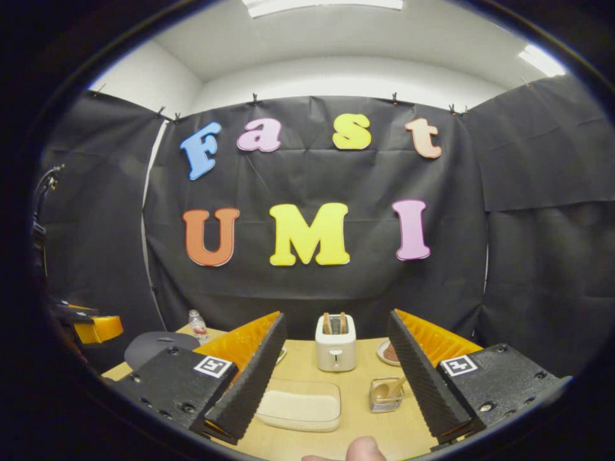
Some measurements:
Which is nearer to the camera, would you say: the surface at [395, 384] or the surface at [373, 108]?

surface at [395, 384]

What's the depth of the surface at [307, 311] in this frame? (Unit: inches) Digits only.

34.3

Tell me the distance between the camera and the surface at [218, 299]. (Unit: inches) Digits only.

35.6

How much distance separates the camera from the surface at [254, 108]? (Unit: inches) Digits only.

40.0

